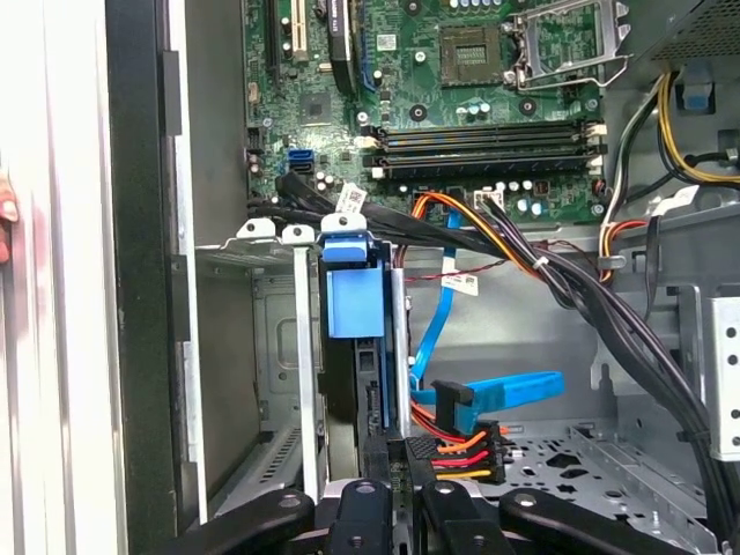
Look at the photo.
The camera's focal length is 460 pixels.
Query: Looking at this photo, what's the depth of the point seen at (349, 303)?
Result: Maybe 17.6 cm.
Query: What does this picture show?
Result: A black gripper reaches into an open metal computer case with a green circuit board, blue plastic parts and bundles of coloured cables.
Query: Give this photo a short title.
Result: Gripper inside an open computer case
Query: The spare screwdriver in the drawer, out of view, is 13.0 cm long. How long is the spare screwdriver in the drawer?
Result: The spare screwdriver is 13.0 cm long.
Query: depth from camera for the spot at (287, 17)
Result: I'd say 31.3 cm.
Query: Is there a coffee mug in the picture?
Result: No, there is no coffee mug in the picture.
